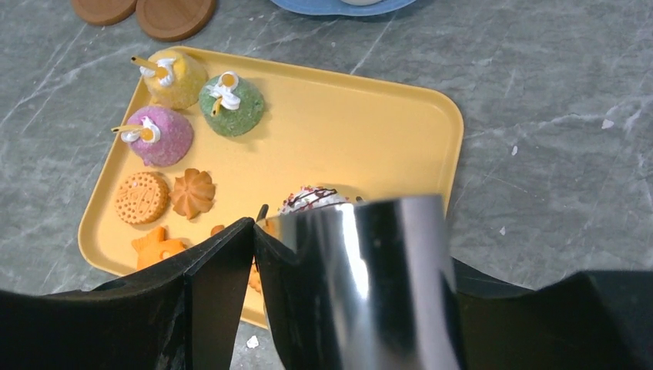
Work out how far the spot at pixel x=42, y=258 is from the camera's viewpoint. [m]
Its depth is about 0.316m.
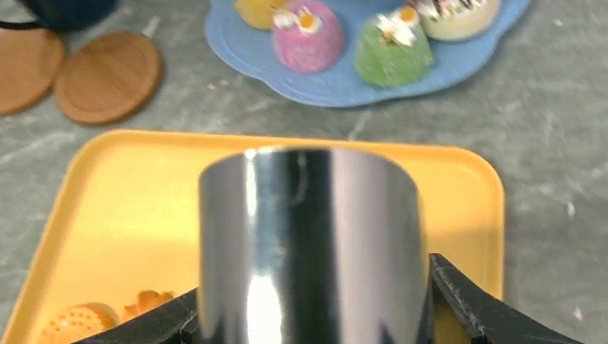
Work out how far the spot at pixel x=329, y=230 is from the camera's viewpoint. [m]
Its depth is about 0.094m.
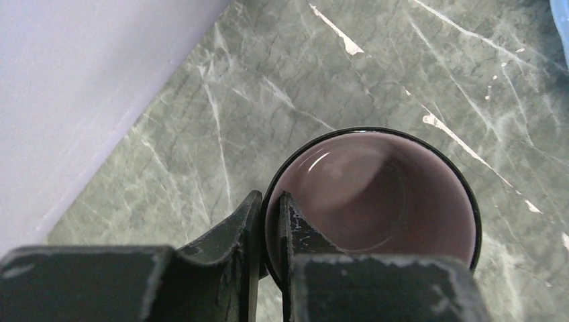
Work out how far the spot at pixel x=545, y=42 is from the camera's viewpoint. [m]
Its depth is about 0.176m.
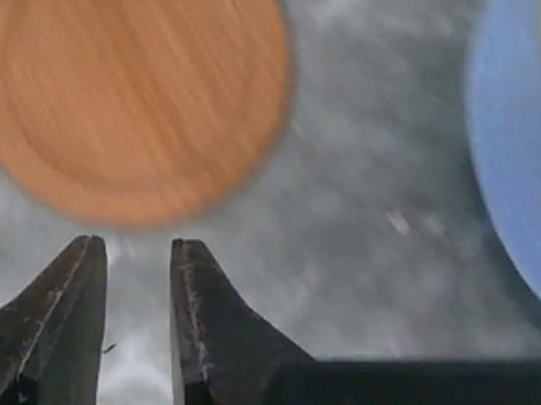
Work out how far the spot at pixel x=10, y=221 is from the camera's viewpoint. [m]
Its depth is about 0.222m.
